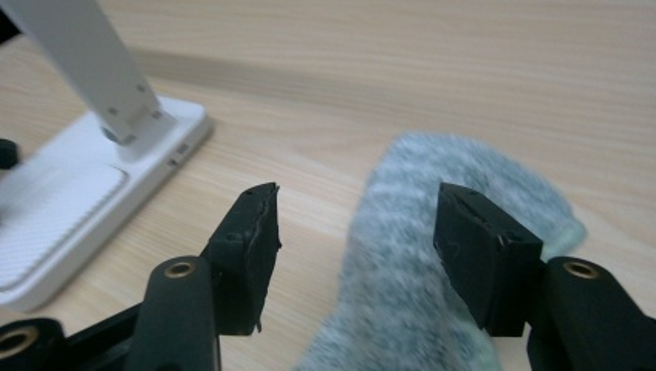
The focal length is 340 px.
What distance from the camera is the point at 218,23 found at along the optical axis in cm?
37.6

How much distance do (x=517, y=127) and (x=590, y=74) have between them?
0.247 ft

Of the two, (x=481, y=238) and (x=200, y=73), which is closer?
(x=481, y=238)

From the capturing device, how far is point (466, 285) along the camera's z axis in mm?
81

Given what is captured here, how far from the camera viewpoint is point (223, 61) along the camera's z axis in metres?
0.321

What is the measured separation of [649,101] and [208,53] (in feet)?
1.159

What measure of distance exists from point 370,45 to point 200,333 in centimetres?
29.2

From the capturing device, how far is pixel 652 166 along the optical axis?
0.179 metres

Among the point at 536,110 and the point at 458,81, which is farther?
the point at 458,81

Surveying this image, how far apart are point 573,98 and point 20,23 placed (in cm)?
31.6

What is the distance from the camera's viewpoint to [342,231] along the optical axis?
0.184 meters

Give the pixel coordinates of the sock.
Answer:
[478, 166]

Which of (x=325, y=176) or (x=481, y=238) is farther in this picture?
(x=325, y=176)

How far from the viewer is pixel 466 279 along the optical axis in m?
0.081

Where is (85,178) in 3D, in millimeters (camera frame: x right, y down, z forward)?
(-164, -4, 226)

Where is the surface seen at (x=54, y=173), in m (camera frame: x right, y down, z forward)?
(-0.193, -0.008, 0.237)

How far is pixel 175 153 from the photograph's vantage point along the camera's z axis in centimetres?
23.3

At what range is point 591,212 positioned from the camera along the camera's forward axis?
0.551 feet
